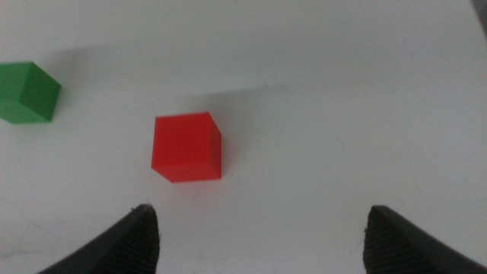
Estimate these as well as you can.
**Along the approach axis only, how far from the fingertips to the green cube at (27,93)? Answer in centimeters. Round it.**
25 centimeters

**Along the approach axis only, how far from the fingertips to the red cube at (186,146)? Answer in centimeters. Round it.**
17 centimeters

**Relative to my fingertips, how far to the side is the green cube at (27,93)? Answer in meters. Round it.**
Left: 0.23 meters

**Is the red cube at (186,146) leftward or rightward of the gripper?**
Left

